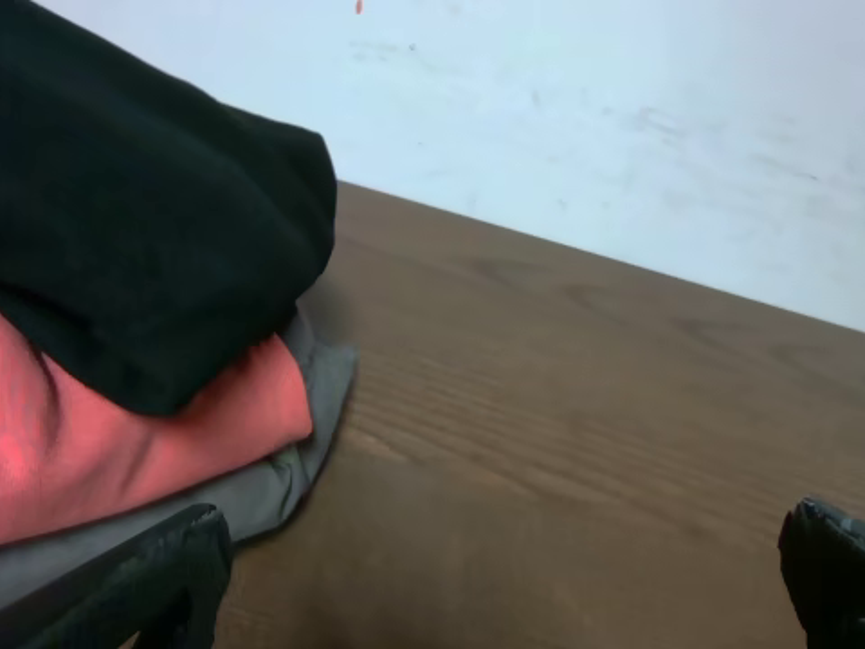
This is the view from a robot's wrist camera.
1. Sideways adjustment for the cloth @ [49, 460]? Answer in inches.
Left by 5.1 inches.
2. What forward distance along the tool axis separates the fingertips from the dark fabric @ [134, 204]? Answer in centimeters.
9.1 centimeters.
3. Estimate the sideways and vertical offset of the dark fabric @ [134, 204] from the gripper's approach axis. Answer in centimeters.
Left by 10.5 centimeters, up by 3.1 centimeters.
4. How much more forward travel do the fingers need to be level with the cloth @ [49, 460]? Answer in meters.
0.058 meters.
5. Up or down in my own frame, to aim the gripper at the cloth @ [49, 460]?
Down.
